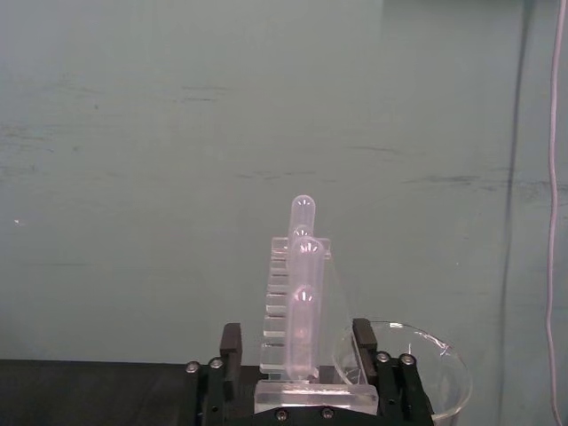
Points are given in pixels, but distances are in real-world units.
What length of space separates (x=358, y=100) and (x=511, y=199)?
13.16 inches

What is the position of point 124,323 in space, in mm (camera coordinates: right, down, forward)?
(-325, 226, 717)

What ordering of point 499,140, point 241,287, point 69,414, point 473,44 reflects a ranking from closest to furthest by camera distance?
point 69,414
point 473,44
point 499,140
point 241,287

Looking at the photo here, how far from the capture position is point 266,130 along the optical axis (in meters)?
0.575

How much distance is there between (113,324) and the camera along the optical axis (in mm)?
717

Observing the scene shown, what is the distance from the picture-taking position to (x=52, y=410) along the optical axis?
1.095 ft

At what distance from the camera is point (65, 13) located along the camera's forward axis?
1.691ft

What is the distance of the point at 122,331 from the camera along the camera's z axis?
724 millimetres

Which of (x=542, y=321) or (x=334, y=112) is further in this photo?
(x=542, y=321)

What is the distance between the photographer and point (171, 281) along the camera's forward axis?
0.681 meters

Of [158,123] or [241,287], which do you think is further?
[241,287]

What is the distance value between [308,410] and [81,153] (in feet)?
2.033

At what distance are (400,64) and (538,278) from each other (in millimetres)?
501

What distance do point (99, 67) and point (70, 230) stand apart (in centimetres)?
29.7

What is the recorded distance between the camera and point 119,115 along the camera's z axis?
56.7cm

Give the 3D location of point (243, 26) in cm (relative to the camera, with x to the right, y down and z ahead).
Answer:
(-5.8, -28.3, 52.3)

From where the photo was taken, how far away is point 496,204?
62.5 cm

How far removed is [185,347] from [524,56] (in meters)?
0.817

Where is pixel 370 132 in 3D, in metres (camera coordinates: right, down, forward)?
(0.146, -0.134, 0.578)

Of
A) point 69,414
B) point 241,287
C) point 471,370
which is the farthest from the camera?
point 471,370

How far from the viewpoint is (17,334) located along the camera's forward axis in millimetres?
722

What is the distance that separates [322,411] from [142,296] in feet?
2.192

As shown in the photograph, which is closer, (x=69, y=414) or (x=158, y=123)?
(x=69, y=414)
